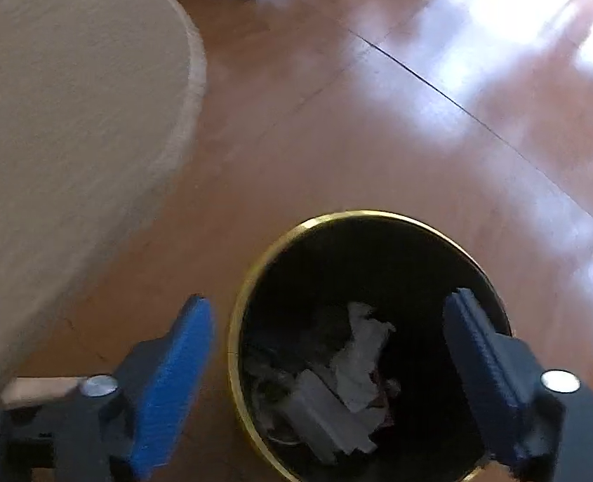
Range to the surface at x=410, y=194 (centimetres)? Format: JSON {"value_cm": 71.9}
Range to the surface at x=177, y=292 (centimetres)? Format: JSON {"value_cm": 56.0}
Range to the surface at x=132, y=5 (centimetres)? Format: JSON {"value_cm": 15.4}
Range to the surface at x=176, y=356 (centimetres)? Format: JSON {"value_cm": 9.1}
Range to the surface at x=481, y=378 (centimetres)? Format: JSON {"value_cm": 8.5}
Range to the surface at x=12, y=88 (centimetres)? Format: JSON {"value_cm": 12.4}
